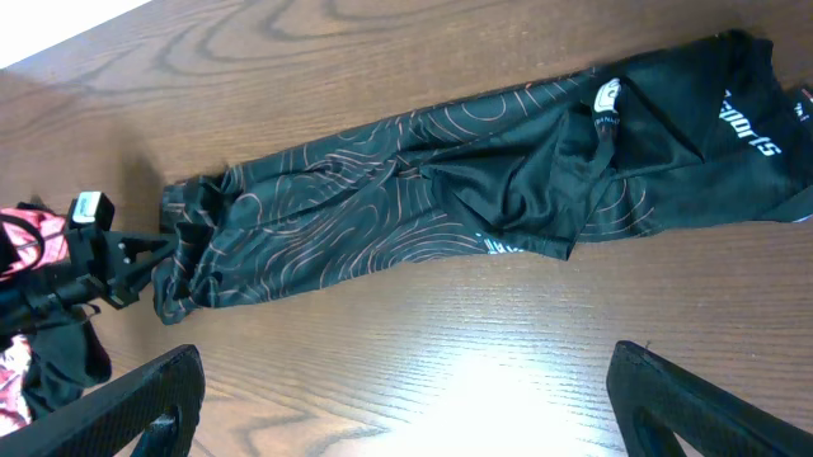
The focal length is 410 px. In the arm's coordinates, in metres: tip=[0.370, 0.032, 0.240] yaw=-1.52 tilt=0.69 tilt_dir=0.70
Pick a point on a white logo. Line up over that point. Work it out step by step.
White logo: at (607, 93)
Where the gripper would land: (549, 302)
Error right in the image ≈ 0.047 m
Error up in the image ≈ 0.146 m
Image right, in the arm's axes = (cos(yaw), sin(yaw)) = (cos(-1.52), sin(-1.52)) = (0.051, -0.999)
Image up, in the arm's axes = (-sin(yaw), cos(yaw)) = (0.999, 0.051)
Move = error right × image right + error up × image up = 0.047 × (0.051, -0.999) + 0.146 × (0.999, 0.051) = (0.148, -0.040) m
Target = tip + move = (0.370, 0.032) + (0.148, -0.040) = (0.518, -0.008) m
Length of the move = √(0.148² + (-0.040)²) = 0.153 m
Lined up to begin with (within 0.02 m)? 0.153 ≥ 0.02, so no
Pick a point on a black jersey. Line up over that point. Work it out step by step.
Black jersey: at (642, 146)
Where the gripper would land: (549, 302)
Error right in the image ≈ 0.067 m
Error up in the image ≈ 0.107 m
Image right, in the arm's axes = (cos(yaw), sin(yaw)) = (cos(-1.52), sin(-1.52)) = (0.051, -0.999)
Image up, in the arm's axes = (-sin(yaw), cos(yaw)) = (0.999, 0.051)
Move = error right × image right + error up × image up = 0.067 × (0.051, -0.999) + 0.107 × (0.999, 0.051) = (0.110, -0.061) m
Target = tip + move = (0.370, 0.032) + (0.110, -0.061) = (0.480, -0.029) m
Length of the move = √(0.110² + (-0.061)²) = 0.126 m
Lined up to begin with (within 0.02 m)? 0.126 ≥ 0.02, so no
